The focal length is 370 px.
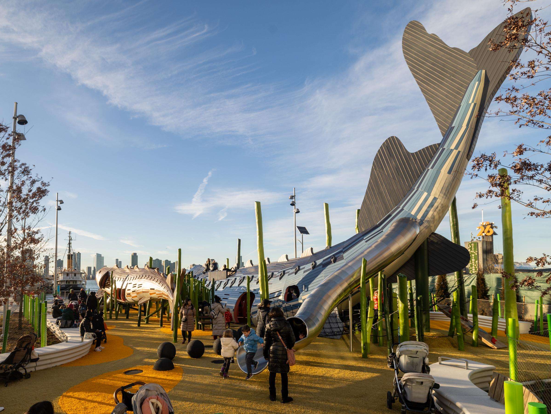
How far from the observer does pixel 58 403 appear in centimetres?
662

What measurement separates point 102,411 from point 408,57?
690 inches

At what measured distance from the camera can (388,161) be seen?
674 inches

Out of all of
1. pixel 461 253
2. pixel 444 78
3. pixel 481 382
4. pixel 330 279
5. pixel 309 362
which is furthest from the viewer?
pixel 444 78

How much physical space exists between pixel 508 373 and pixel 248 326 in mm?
6269

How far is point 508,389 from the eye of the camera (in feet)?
13.9

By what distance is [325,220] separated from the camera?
19.7 metres

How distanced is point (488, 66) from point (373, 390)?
1375cm

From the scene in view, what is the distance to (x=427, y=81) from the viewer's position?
16.6 m

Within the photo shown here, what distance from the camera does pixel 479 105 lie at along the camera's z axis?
47.2 feet

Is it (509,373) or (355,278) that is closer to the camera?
(509,373)

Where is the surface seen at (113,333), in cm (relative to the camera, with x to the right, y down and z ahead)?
(-634, 495, 1453)

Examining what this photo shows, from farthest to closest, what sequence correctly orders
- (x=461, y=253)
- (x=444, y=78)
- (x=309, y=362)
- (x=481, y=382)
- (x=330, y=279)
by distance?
(x=444, y=78) > (x=461, y=253) > (x=330, y=279) > (x=309, y=362) > (x=481, y=382)

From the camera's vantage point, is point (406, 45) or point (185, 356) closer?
point (185, 356)

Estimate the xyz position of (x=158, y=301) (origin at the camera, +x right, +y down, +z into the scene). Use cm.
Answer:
(-634, 514, 2012)

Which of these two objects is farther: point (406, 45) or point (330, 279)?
point (406, 45)

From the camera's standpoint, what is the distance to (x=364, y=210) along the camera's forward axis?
17.9 metres

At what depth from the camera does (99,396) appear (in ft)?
23.2

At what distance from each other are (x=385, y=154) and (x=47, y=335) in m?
15.6

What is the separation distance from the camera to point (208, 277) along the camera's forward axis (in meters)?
24.4

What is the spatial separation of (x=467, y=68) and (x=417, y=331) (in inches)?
436

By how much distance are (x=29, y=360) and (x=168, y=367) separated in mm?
3058

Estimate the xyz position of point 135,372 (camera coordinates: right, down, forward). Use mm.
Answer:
(-2748, 3255, 7269)
